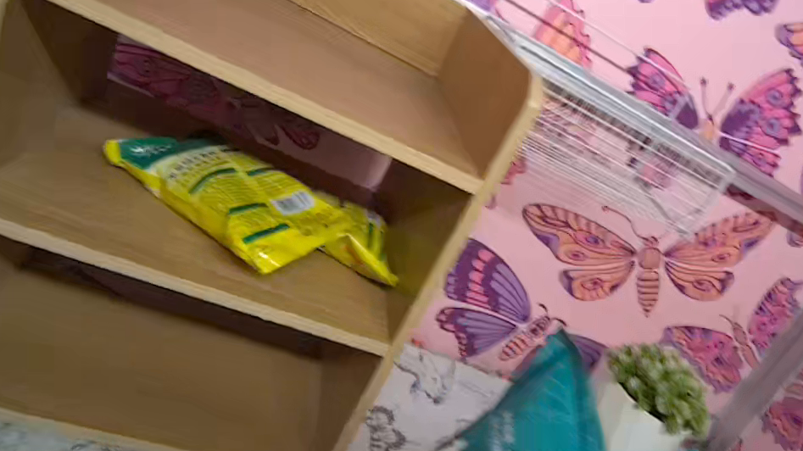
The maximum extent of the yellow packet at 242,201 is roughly 164 millimeters.
